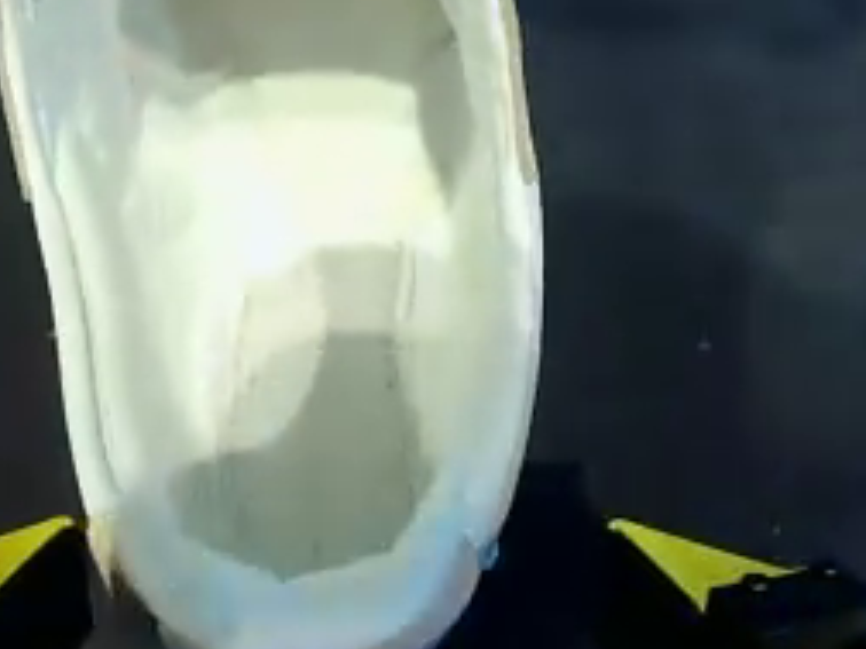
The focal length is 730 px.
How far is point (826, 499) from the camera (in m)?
0.187
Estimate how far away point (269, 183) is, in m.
0.202
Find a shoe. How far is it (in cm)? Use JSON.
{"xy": [269, 169], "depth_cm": 20.2}
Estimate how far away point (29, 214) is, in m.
0.214
